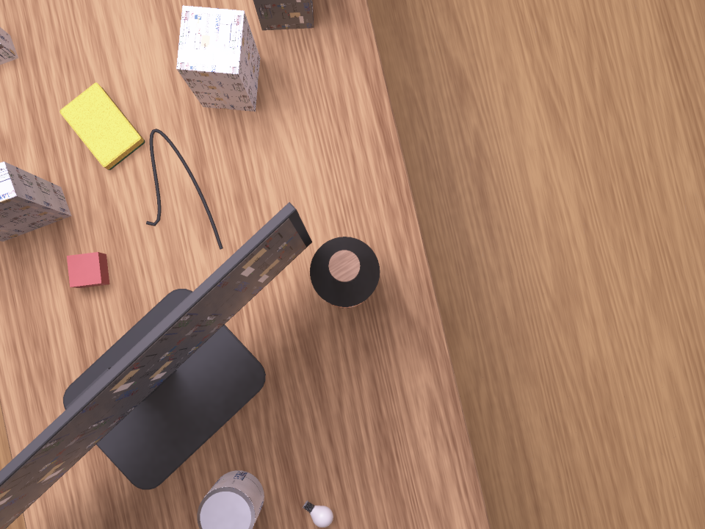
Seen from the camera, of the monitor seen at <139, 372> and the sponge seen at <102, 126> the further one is the sponge.
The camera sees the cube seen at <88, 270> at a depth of 113.6 centimetres.
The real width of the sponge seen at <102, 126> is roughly 6.0 centimetres.
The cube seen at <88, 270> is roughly 4.8 centimetres across.
